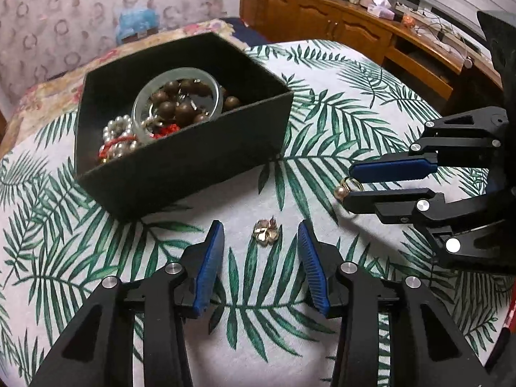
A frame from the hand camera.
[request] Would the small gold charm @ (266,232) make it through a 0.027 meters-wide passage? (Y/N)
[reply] Y
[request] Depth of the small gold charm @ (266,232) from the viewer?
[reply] Maybe 0.13 meters.
